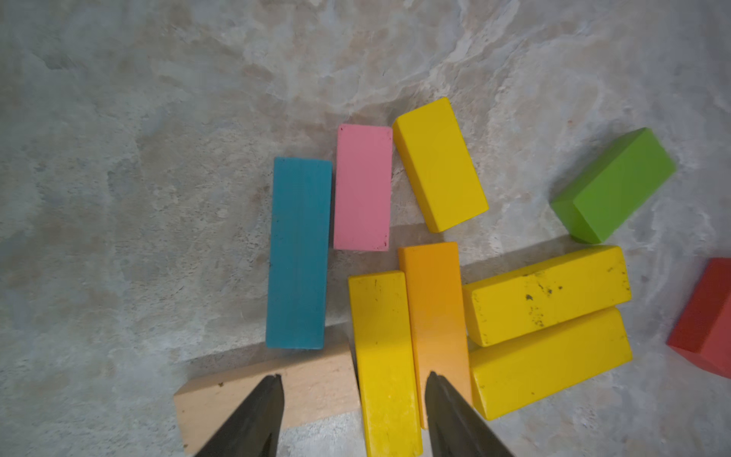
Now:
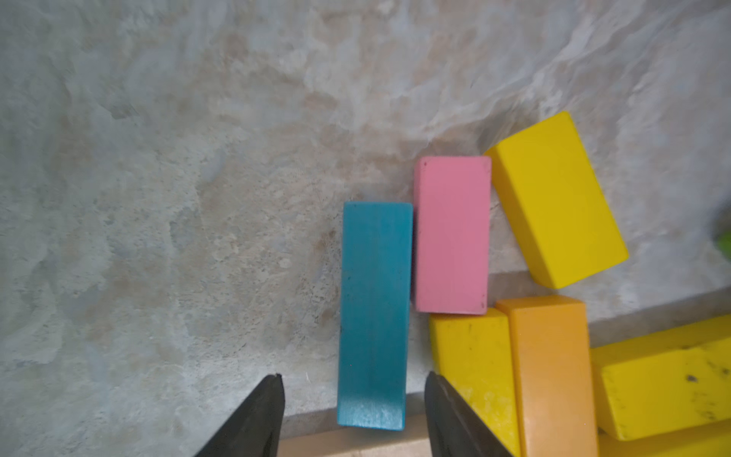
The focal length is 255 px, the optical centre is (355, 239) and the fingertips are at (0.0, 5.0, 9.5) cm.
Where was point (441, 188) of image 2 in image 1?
[354, 150]
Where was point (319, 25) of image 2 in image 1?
[258, 8]
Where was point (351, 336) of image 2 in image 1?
[278, 271]
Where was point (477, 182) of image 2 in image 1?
[381, 147]
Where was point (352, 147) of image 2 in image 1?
[285, 115]
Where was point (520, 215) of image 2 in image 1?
[415, 175]
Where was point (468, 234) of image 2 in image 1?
[375, 188]
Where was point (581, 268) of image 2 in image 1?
[456, 216]
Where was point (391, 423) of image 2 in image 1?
[311, 344]
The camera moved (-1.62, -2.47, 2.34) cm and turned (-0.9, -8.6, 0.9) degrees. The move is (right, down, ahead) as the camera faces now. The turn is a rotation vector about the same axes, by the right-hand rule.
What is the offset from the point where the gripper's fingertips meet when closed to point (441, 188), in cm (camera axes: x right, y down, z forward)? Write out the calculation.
Match in image 1: (354, 150)
Lens distortion: small
Without the rotation = (354, 150) rotated by (0.9, 8.6, -0.9) degrees = (391, 144)
Disparity in x = 391 - 441 = -50 px
Pixels from centre = 391 - 355 = 36 px
Depth = (focal length · move right - pixels from centre · move ahead) / disparity = (255 · (-1.62) - 36 · 2.34) / (-50) = (-413.1 - 84.24) / (-50) = -497.34 / (-50) = 9.9 cm
Right of the camera = (x - centre x) · depth / focal length = (441 - 355) · 9.9 / 255 = 3.3 cm
Down from the camera = (y - centre y) · depth / focal length = (188 - 239) · 9.9 / 255 = -2.0 cm
From the fingertips = (right, down, depth) - fingertips = (3.3, -2.0, 9.9) - (0.0, 5.0, 9.5) = (3.3, -7.0, 0.4) cm
Between the fingers? no
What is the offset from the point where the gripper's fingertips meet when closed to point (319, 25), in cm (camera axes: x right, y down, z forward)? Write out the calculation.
Match in image 1: (258, 8)
Lens distortion: small
Without the rotation = (258, 8) rotated by (0.9, 8.6, -0.9) degrees = (295, 13)
Disparity in x = 295 - 319 = -24 px
Pixels from centre = 295 - 355 = -60 px
Depth = (focal length · move right - pixels from centre · move ahead) / disparity = (255 · (-1.62) - (-60) · 2.34) / (-24) = (-413.1 - (-140.4)) / (-24) = -272.7 / (-24) = 11.4 cm
Right of the camera ≈ -1.6 cm
Down from the camera ≈ -9.0 cm
From the fingertips = (right, down, depth) - fingertips = (-1.6, -9.0, 11.4) - (0.0, 5.0, 9.5) = (-1.6, -14.0, 1.9) cm
Between the fingers? no
